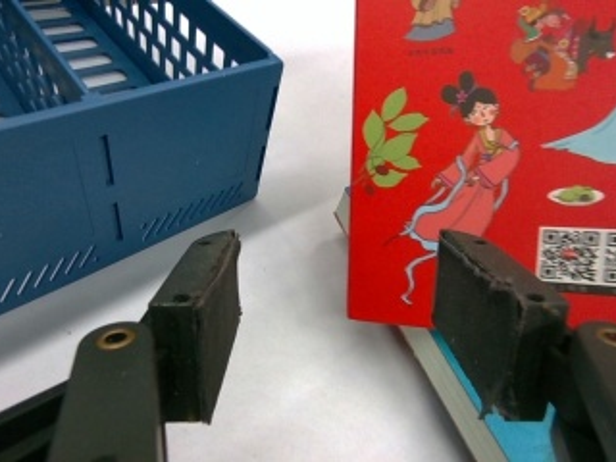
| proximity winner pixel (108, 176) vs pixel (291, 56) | pixel (108, 176) |
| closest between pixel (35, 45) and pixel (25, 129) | pixel (25, 129) |
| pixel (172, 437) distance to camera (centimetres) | 16.0 |
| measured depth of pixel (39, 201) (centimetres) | 14.8 |
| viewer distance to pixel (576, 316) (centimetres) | 15.9 |
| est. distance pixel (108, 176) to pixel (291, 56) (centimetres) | 25.9 |
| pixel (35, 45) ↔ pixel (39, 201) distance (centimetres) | 6.7 |
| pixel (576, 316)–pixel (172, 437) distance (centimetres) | 16.2 |
